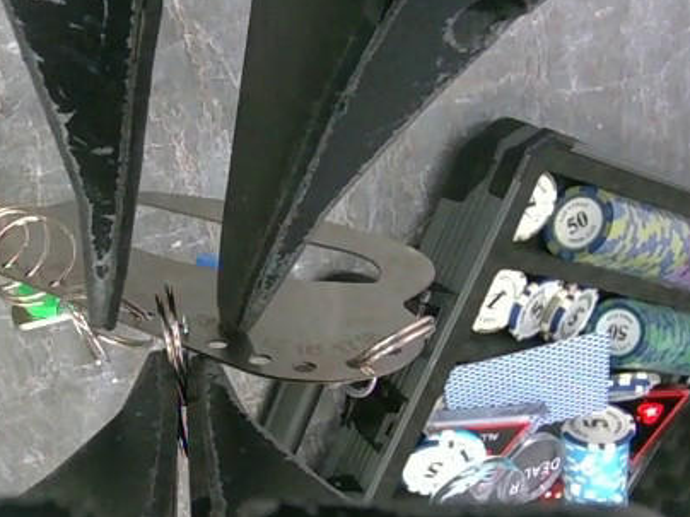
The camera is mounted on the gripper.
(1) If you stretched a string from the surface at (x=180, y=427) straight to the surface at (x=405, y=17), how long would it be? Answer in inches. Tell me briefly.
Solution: Measured point to point, the surface at (x=180, y=427) and the surface at (x=405, y=17) are 2.5 inches apart.
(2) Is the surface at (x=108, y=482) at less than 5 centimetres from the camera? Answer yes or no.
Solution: no
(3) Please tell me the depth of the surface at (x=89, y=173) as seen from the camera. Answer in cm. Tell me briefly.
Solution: The z-distance from the camera to the surface at (x=89, y=173) is 9.8 centimetres.
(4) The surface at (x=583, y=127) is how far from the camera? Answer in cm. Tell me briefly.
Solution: From the lens, the surface at (x=583, y=127) is about 46.3 centimetres away.
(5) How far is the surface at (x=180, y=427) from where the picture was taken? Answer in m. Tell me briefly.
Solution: Measured from the camera, the surface at (x=180, y=427) is 0.106 metres away.
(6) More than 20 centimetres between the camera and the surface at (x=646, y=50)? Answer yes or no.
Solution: yes
